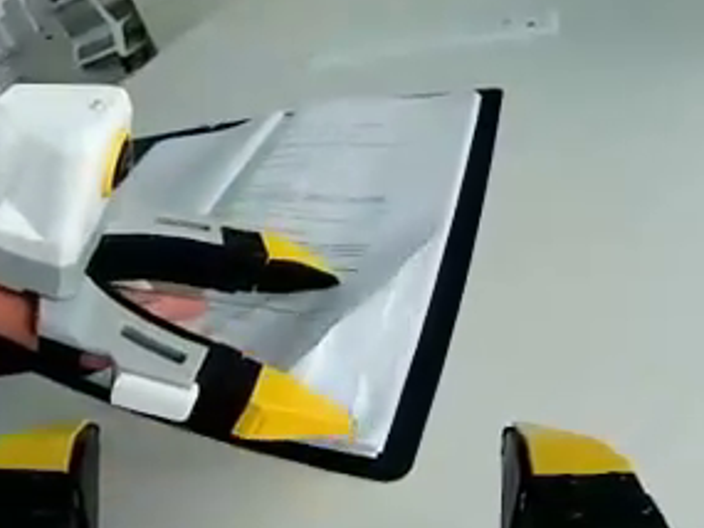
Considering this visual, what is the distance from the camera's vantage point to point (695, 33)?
373mm

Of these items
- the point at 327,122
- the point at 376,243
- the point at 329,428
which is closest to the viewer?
the point at 329,428

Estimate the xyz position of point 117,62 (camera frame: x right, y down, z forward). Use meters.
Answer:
(-1.546, -1.327, 3.027)

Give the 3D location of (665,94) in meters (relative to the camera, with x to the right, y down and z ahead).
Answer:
(0.239, -0.117, 0.326)

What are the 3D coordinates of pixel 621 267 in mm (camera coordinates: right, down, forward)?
(138, 5, 242)

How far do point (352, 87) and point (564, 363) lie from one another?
36.2 centimetres

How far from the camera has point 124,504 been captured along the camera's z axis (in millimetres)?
226

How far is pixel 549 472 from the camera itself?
88 mm

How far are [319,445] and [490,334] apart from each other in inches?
3.70

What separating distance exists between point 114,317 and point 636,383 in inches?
8.44

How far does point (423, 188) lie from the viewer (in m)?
0.329

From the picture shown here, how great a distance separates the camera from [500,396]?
21.8 cm

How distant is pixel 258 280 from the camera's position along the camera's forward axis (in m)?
0.266

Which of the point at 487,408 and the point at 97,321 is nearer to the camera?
the point at 97,321

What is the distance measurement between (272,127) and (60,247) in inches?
12.83

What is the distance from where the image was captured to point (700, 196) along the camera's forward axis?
252 millimetres

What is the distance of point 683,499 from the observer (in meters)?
0.154

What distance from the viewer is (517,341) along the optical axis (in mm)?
235

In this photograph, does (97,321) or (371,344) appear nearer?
(97,321)

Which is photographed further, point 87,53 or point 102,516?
point 87,53

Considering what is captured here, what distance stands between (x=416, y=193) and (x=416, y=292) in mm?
84

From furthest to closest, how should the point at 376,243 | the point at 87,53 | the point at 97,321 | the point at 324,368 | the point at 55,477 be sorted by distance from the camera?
the point at 87,53, the point at 376,243, the point at 324,368, the point at 97,321, the point at 55,477
